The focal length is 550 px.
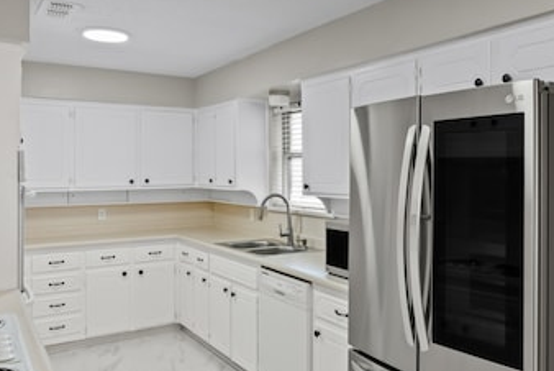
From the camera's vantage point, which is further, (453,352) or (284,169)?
(284,169)

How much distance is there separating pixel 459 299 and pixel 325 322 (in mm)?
1152

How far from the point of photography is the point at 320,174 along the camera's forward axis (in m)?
3.48

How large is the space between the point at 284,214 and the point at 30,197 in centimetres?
219

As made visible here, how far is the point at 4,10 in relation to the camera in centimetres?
271

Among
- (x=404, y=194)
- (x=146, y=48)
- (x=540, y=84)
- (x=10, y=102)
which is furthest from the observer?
(x=146, y=48)

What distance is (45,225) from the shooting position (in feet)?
16.3

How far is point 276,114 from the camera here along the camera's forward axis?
475 centimetres

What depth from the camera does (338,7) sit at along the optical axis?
10.2 feet

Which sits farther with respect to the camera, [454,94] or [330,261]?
[330,261]

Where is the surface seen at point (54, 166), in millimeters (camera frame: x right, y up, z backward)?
(-1897, 168, -4809)

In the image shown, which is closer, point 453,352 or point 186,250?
point 453,352

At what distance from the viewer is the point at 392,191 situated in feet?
7.08

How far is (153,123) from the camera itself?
207 inches

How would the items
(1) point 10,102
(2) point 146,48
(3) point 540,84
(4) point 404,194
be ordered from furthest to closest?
1. (2) point 146,48
2. (1) point 10,102
3. (4) point 404,194
4. (3) point 540,84

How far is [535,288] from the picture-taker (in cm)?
168

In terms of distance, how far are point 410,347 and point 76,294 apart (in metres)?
3.26

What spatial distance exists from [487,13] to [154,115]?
3.60 m

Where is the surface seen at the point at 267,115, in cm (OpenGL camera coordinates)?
(-7, 61, -476)

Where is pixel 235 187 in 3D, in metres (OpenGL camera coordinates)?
(-0.35, -0.02, -4.78)

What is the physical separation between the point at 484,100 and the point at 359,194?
2.34 ft

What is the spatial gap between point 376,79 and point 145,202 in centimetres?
313

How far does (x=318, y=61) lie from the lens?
139 inches
